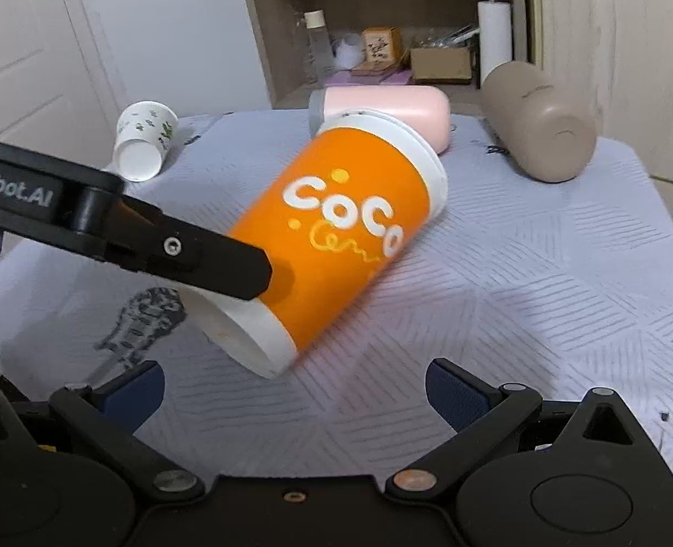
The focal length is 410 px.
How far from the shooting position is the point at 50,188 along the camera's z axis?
0.249 ft

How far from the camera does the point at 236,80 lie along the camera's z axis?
1.139m

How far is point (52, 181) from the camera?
7.6 cm

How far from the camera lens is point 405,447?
0.157m

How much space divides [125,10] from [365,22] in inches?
34.02

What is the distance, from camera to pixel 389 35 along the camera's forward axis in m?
0.764

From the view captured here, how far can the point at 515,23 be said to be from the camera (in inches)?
21.26

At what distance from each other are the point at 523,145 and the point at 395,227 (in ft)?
0.514

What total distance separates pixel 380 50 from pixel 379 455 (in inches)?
33.48

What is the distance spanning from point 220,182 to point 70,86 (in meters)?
1.210

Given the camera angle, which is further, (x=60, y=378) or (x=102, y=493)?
(x=60, y=378)

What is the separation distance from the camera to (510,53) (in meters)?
0.598

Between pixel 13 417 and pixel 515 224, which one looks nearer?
pixel 13 417

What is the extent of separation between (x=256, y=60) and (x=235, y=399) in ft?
3.735

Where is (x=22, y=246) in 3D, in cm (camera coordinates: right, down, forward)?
(-32.6, -2.8, 33.1)

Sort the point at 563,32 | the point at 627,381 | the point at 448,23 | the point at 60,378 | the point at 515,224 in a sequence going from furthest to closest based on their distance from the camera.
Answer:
the point at 448,23 > the point at 563,32 > the point at 515,224 > the point at 60,378 > the point at 627,381

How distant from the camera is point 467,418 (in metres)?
0.104

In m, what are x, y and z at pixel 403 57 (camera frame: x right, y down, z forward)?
(0.147, -0.438, 0.738)

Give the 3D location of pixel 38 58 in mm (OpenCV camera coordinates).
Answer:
(-945, -712, 913)

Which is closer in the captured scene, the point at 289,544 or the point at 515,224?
the point at 289,544

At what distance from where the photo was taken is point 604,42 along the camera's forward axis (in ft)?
1.372

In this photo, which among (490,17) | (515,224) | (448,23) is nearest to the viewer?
(515,224)

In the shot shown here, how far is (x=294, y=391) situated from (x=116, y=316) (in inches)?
5.33
